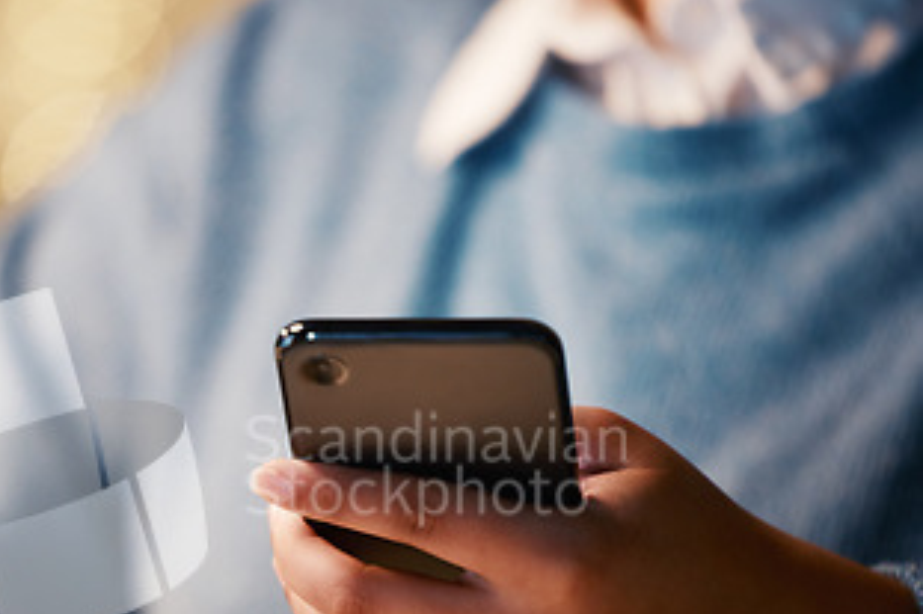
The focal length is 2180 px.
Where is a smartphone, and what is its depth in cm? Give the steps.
Location: (431, 416)
Edge pixels: (280, 384), (577, 449)
Apparent span = √((577 - 280)² + (449 - 384)²) = 304 px
True span ≈ 7.0 cm
Depth = focal length · true span / apparent span = 2180 · 7.0 / 304 = 50.2 cm
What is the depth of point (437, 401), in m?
0.500
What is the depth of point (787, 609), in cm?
56.8
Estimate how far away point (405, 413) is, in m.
0.503
